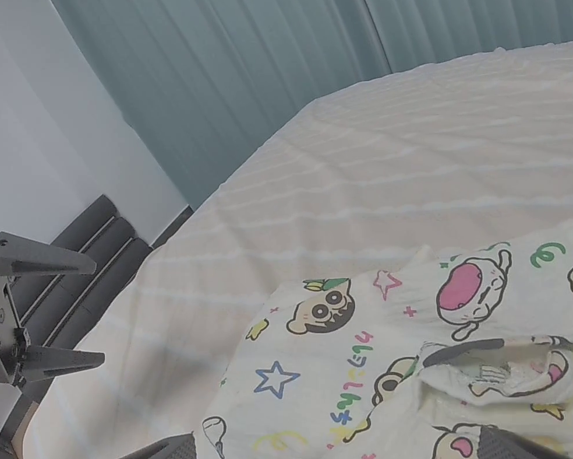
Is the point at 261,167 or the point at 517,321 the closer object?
the point at 517,321

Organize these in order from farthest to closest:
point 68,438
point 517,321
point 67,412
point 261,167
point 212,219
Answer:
point 261,167, point 212,219, point 67,412, point 68,438, point 517,321

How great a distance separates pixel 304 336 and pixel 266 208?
0.353m

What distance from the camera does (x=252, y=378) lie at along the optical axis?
0.569ft

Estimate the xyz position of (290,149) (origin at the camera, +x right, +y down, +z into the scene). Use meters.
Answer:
(0.009, -0.200, 0.756)

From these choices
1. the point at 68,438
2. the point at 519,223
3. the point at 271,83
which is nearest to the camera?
the point at 519,223

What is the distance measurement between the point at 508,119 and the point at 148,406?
0.615 meters

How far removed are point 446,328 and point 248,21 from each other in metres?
1.666

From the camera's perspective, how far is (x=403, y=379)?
13.8 cm

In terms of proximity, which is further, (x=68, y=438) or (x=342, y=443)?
(x=68, y=438)

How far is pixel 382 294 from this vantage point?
17.3 cm

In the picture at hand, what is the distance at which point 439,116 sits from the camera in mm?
511

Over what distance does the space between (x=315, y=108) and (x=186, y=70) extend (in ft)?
3.265

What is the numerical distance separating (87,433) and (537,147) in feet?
2.116

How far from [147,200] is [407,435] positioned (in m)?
2.268

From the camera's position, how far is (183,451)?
0.243 ft

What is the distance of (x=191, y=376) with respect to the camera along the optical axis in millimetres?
270

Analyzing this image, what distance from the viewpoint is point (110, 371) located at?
355 millimetres

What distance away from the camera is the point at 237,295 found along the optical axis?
0.346 meters

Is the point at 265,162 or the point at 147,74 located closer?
the point at 265,162

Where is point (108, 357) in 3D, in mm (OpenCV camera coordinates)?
(-268, 176, 389)

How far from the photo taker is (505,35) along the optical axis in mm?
972

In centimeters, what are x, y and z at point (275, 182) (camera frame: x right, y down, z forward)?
(-2.3, -9.4, 61.1)
